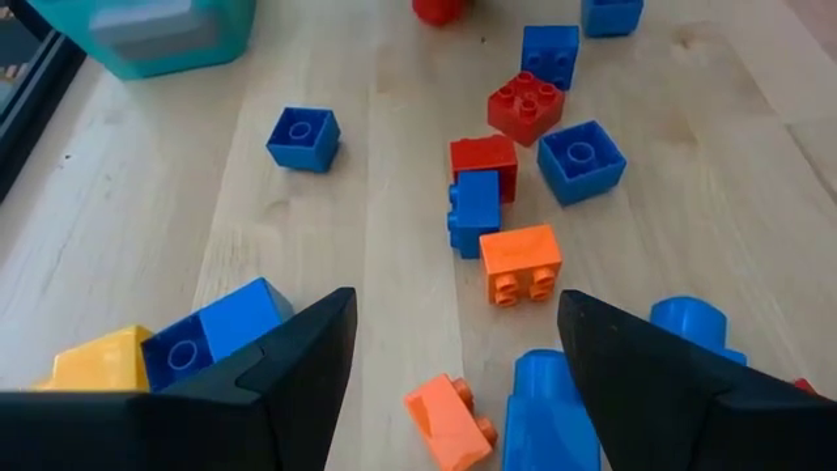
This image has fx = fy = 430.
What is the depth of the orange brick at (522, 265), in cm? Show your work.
Actual span ≈ 3.3 cm
Opposite edges: (484, 272), (562, 259)
Span in the image = √((562 - 484)² + (272 - 259)²) = 79 px
Distance from the camera = focal length · actual span / span in the image = 430 · 3.3 / 79 = 18.0 cm
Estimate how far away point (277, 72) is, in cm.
31.5
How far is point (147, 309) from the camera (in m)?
0.226
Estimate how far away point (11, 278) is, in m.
0.249
